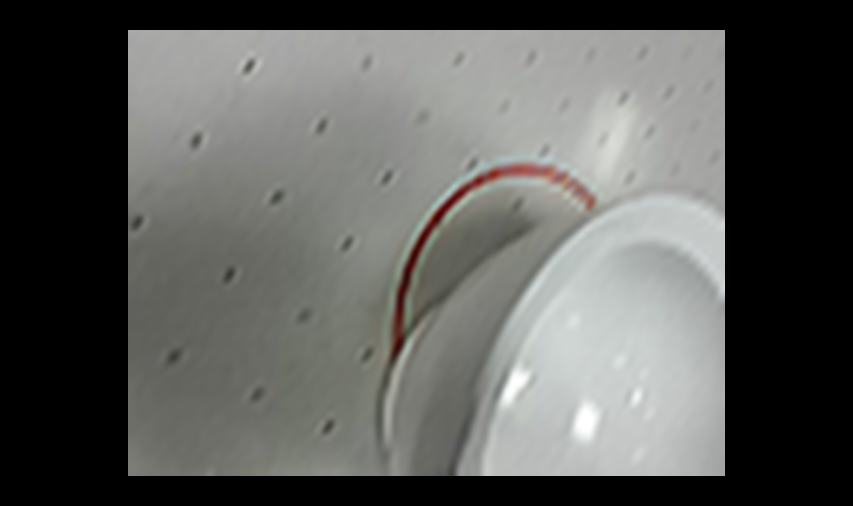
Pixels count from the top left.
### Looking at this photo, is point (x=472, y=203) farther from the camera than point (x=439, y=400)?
Yep

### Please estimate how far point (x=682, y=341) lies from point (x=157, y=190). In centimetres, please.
17.1 cm

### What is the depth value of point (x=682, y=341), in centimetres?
20.4 cm

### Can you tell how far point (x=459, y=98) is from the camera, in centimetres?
21.1 cm

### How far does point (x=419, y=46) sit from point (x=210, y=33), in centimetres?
6.5 cm

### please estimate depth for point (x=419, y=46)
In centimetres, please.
20.2 cm

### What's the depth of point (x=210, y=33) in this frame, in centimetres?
16.8 cm

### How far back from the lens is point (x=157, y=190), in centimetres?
16.3 cm

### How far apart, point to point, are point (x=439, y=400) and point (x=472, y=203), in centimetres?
9.5 cm

